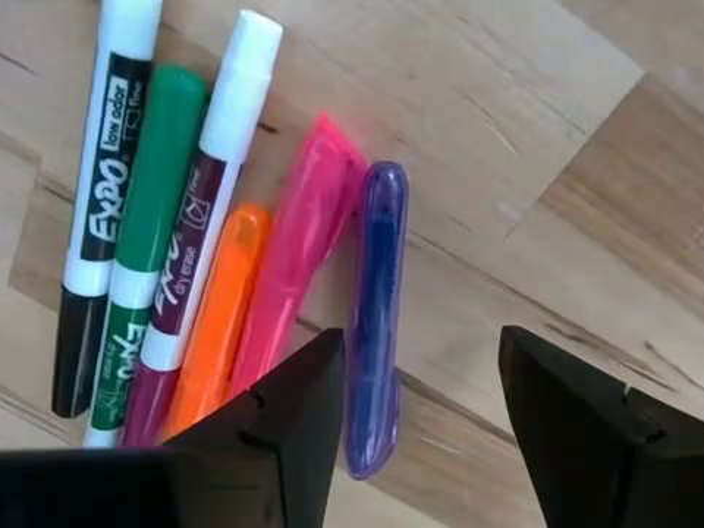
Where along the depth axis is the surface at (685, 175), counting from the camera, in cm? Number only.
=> 9.3
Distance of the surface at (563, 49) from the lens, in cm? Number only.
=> 8.7
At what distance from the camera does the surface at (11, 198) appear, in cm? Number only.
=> 12.5
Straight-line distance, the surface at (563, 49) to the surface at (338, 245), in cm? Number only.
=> 6.3
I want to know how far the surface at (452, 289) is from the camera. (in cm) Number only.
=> 11.4
